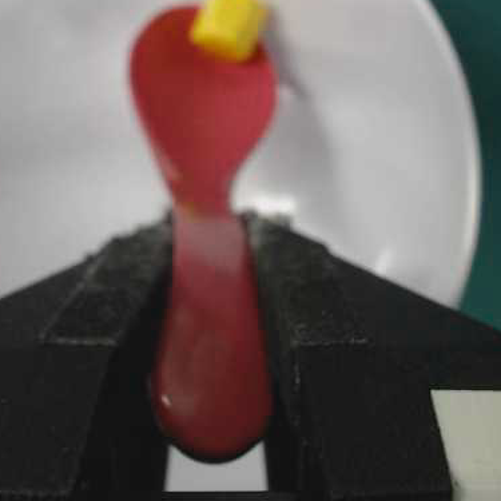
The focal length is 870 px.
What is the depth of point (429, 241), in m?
0.198
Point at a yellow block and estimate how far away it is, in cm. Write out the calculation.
Position in the image: (226, 30)
Opposite edges: (202, 7), (258, 36)
Size in pixels = sqrt((258 - 202)^2 + (36 - 7)^2) = 63 px
Actual size: about 1.6 cm
Distance = focal length * actual size / size in pixels = 870 * 1.6 / 63 = 22.1 cm
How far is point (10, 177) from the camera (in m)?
0.243
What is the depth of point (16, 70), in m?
0.241
